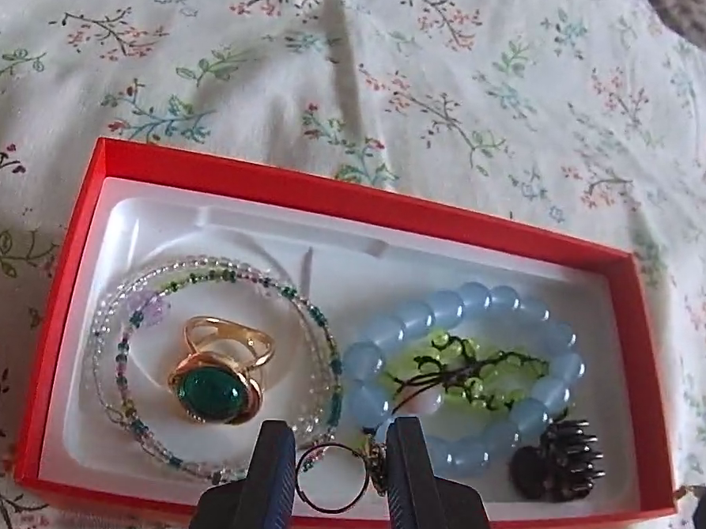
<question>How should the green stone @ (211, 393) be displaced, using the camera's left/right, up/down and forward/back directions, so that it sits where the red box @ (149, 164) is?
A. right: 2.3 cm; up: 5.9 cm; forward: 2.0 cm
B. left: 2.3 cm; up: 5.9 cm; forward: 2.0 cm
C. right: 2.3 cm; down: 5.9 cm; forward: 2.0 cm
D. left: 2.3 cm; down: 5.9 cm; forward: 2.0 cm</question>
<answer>B.</answer>
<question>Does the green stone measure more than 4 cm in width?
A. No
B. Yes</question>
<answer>A.</answer>
